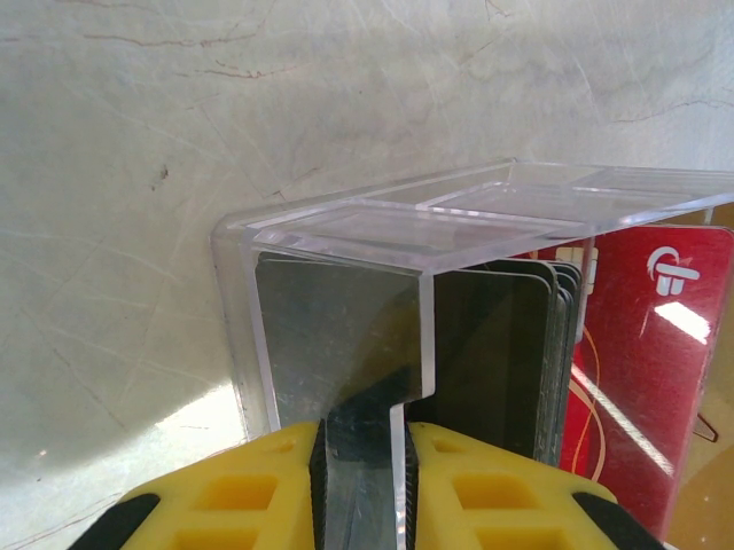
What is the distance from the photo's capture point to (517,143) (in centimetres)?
13.8

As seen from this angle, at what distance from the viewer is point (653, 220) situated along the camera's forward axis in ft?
0.292

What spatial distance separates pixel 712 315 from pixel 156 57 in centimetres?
11.7

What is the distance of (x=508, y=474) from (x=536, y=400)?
16 mm

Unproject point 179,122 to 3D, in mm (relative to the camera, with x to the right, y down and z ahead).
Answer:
(-33, -29, 83)

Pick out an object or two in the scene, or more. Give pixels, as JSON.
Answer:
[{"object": "clear stand", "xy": [344, 235]}]

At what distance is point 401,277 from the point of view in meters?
0.072

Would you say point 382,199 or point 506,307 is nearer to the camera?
point 506,307

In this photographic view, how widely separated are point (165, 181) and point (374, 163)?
4.8 cm

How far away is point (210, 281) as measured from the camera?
0.094 m

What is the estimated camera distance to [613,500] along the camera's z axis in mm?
60

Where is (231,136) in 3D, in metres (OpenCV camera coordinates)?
(-0.026, -0.028, 0.089)

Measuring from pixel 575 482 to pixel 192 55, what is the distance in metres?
0.095

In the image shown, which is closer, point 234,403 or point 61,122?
point 61,122

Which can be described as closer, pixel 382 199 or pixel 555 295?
pixel 555 295

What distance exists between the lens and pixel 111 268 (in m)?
0.083

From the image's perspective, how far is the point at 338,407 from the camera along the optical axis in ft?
0.286

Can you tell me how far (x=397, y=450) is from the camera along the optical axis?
8.3 cm
